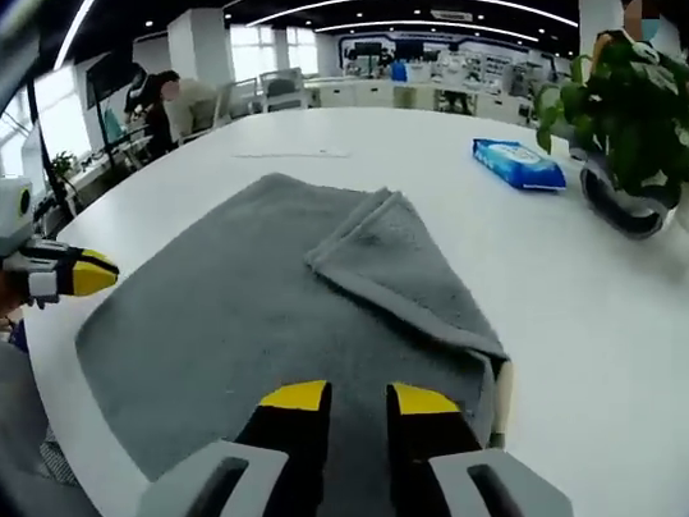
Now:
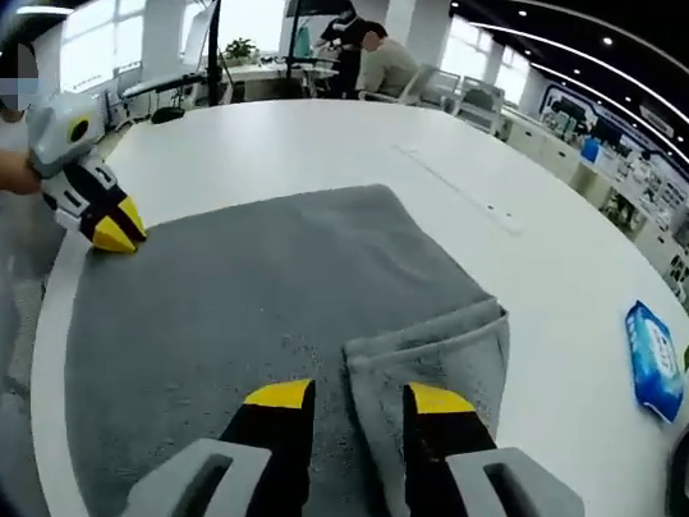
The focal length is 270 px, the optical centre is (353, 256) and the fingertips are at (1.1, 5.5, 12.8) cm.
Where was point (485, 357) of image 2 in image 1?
[399, 216]
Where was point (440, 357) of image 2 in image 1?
[368, 230]
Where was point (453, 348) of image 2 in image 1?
[372, 221]
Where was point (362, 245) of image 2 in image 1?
[282, 211]
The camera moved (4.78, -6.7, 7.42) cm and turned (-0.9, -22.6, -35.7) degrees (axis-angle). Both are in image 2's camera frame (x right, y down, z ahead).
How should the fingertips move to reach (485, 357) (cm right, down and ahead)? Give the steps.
Same point in image 1: (399, 216)
Lens distortion: too large to triangulate
Depth by eye ~ 16.4 cm
Right of the camera ~ 9.2 cm
Down from the camera ~ 7.1 cm
Offset = (right, down, depth) - fingertips = (9.2, 7.1, 16.4) - (1.1, 5.5, 12.8) = (8.1, 1.6, 3.6) cm
Between the fingers? no
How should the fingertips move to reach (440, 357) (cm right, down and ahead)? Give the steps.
Same point in image 1: (368, 230)
Lens distortion: too large to triangulate
Depth by eye ~ 16.1 cm
Right of the camera ~ 5.6 cm
Down from the camera ~ 6.6 cm
Offset = (right, down, depth) - fingertips = (5.6, 6.6, 16.1) - (1.1, 5.5, 12.8) = (4.5, 1.1, 3.3) cm
Between the fingers? no
